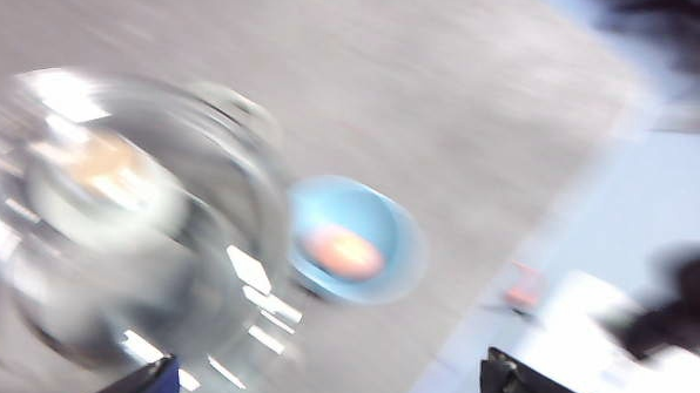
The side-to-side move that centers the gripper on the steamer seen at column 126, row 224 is 116 mm left.
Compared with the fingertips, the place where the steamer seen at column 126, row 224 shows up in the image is higher.
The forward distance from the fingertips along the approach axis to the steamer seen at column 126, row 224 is 173 mm.
